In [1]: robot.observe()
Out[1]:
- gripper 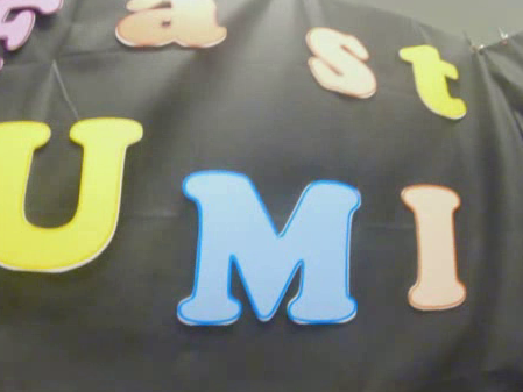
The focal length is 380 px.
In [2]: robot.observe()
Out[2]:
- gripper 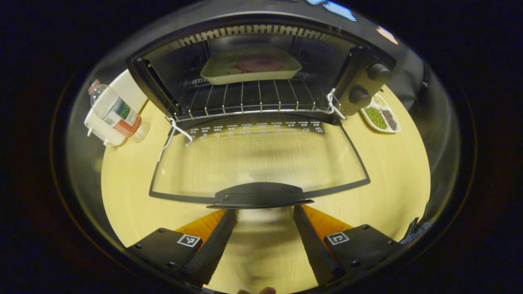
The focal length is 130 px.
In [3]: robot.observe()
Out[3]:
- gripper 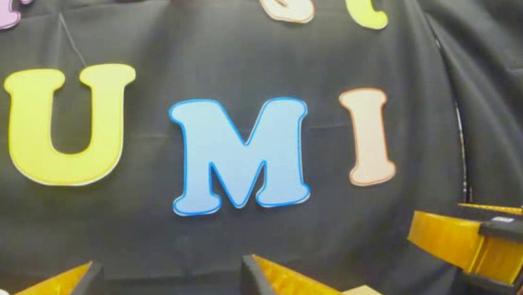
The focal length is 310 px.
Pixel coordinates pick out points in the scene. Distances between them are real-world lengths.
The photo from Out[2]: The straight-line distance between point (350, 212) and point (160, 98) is 353mm.
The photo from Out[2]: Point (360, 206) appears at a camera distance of 154mm.
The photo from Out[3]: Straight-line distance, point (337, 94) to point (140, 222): 659mm.
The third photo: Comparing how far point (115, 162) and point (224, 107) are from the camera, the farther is point (224, 107).
